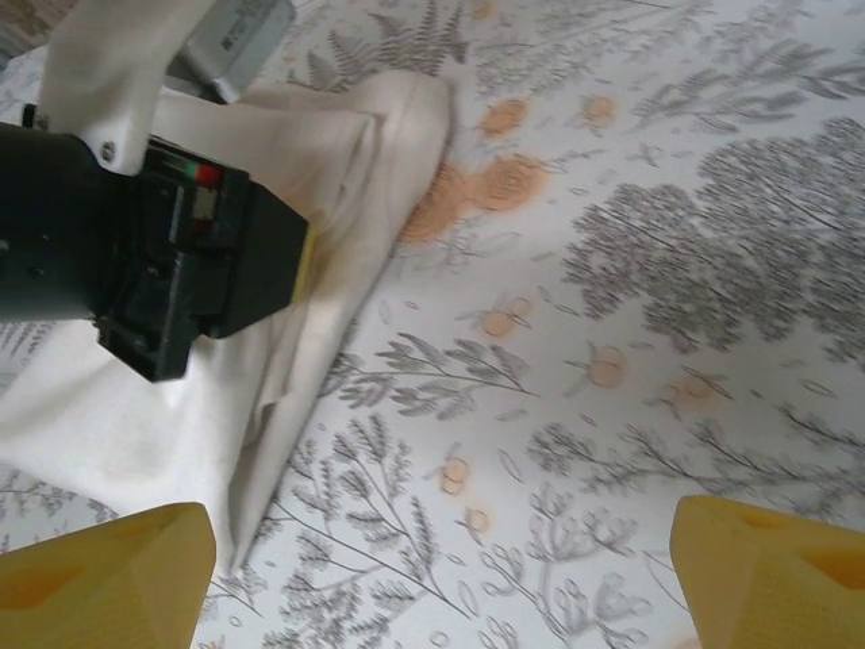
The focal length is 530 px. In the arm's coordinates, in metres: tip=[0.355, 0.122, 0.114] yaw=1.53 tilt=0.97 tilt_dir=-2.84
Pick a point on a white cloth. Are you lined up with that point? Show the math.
White cloth: at (133, 445)
Going straight down, the gripper lands at: (572, 547)
Offset right in the picture ≈ -0.165 m
Offset up in the picture ≈ 0.042 m
Picture right, in the arm's axes = (cos(yaw), sin(yaw)) = (cos(1.53), sin(1.53)) = (0.041, 0.999)
Picture up, in the arm's axes = (-sin(yaw), cos(yaw)) = (-0.999, 0.041)
Move = offset right × picture right + offset up × picture up = -0.165 × (0.041, 0.999) + 0.042 × (-0.999, 0.041) = (-0.049, -0.163) m
New position = tip + move = (0.355, 0.122) + (-0.049, -0.163) = (0.306, -0.041) m
Length of the move = √((-0.049)² + (-0.163)²) = 0.170 m
Lined up (within 0.02 m)? 0.170 ≥ 0.02, so no
